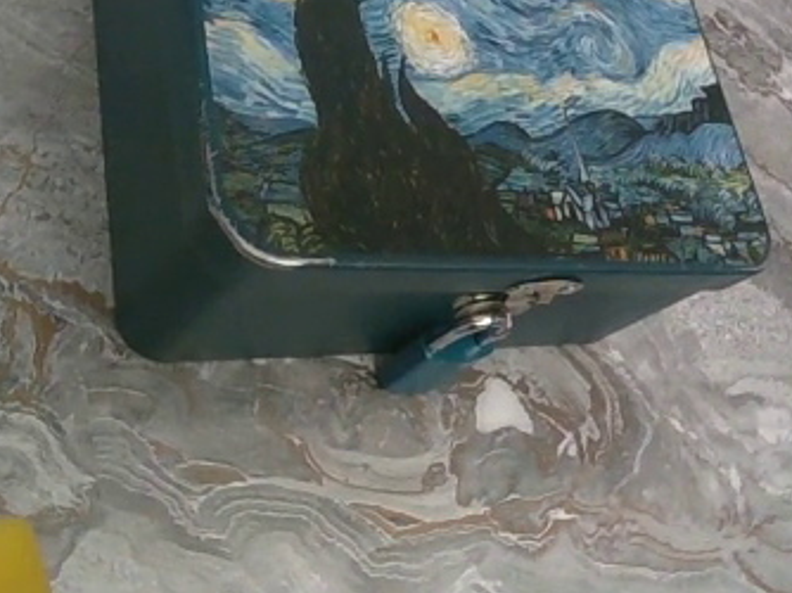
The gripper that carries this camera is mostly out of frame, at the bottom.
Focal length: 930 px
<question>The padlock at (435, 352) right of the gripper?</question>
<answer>No.</answer>
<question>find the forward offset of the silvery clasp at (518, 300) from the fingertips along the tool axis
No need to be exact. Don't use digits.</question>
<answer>Five inches.</answer>
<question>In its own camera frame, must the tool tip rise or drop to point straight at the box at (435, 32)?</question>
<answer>Up.</answer>
